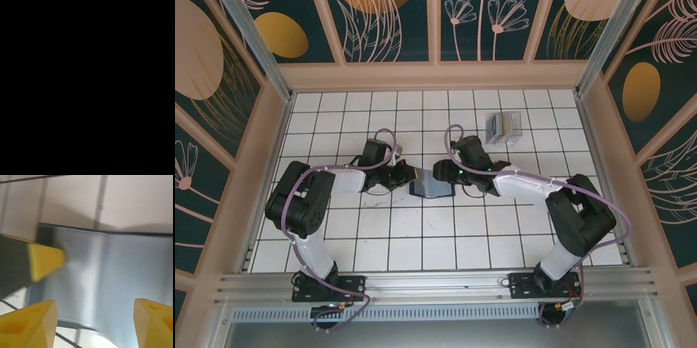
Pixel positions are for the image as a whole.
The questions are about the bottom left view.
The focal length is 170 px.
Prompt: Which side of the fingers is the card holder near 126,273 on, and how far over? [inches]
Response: 1.2 in to the right.

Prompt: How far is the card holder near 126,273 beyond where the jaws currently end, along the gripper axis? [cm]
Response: 6.0 cm.

